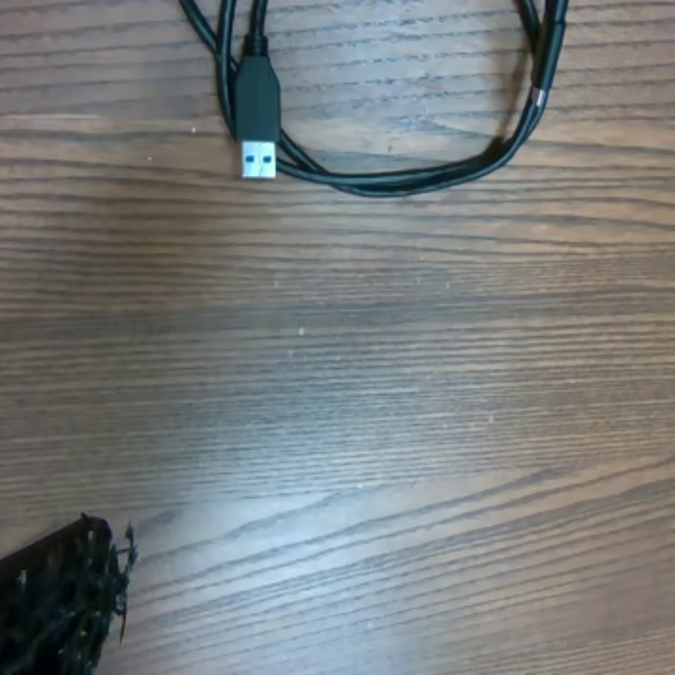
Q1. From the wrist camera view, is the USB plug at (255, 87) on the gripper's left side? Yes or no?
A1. Yes.

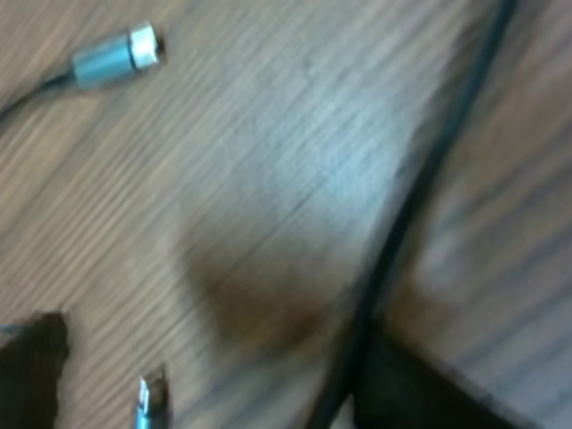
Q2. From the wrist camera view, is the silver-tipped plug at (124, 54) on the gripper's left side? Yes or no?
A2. Yes.

